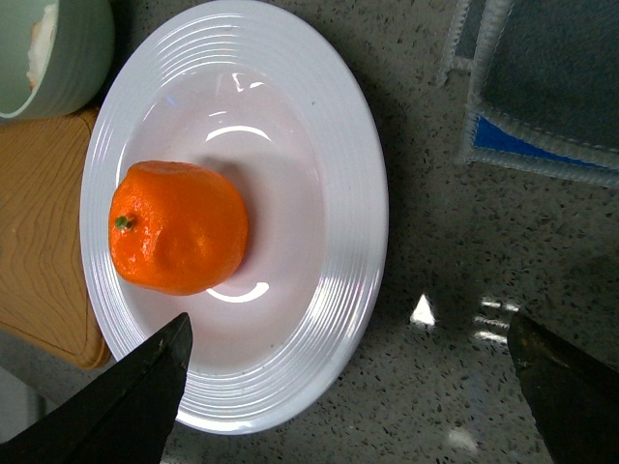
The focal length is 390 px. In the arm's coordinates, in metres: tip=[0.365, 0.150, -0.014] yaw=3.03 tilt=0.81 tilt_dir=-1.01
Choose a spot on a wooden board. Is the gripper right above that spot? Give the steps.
Wooden board: at (45, 309)
Going straight down, the gripper lands at: (424, 303)
Offset right in the image ≈ -0.322 m
Offset up in the image ≈ -0.027 m
Image right, in the arm's axes = (cos(yaw), sin(yaw)) = (cos(3.03), sin(3.03)) = (-0.994, 0.111)
Image up, in the arm's axes = (-sin(yaw), cos(yaw)) = (-0.111, -0.994)
Move = offset right · image right + offset up · image up = -0.322 · (-0.994, 0.111) + (-0.027) · (-0.111, -0.994) = (0.323, -0.009) m
New position = tip + move = (0.365, 0.150) + (0.323, -0.009) = (0.688, 0.141) m
Length of the move = √(0.323² + (-0.009)²) = 0.323 m
Lined up (within 0.02 m)? 0.323 ≥ 0.02, so no
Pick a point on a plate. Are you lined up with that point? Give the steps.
Plate: at (235, 89)
Going straight down, the gripper lands at: (424, 303)
Offset right in the image ≈ -0.090 m
Offset up in the image ≈ 0.106 m
Image right, in the arm's axes = (cos(yaw), sin(yaw)) = (cos(3.03), sin(3.03)) = (-0.994, 0.111)
Image up, in the arm's axes = (-sin(yaw), cos(yaw)) = (-0.111, -0.994)
Move = offset right · image right + offset up · image up = -0.090 · (-0.994, 0.111) + 0.106 · (-0.111, -0.994) = (0.078, -0.115) m
New position = tip + move = (0.365, 0.150) + (0.078, -0.115) = (0.443, 0.035) m
Length of the move = √(0.078² + (-0.115)²) = 0.139 m
Lined up (within 0.02 m)? 0.139 ≥ 0.02, so no
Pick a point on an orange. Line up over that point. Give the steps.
Orange: at (177, 224)
Going straight down, the gripper lands at: (424, 303)
Offset right in the image ≈ -0.097 m
Offset up in the image ≈ 0.032 m
Image right, in the arm's axes = (cos(yaw), sin(yaw)) = (cos(3.03), sin(3.03)) = (-0.994, 0.111)
Image up, in the arm's axes = (-sin(yaw), cos(yaw)) = (-0.111, -0.994)
Move = offset right · image right + offset up · image up = -0.097 · (-0.994, 0.111) + 0.032 · (-0.111, -0.994) = (0.093, -0.043) m
New position = tip + move = (0.365, 0.150) + (0.093, -0.043) = (0.458, 0.107) m
Length of the move = √(0.093² + (-0.043)²) = 0.102 m
Already lined up (within 0.02 m)? 0.102 ≥ 0.02, so no
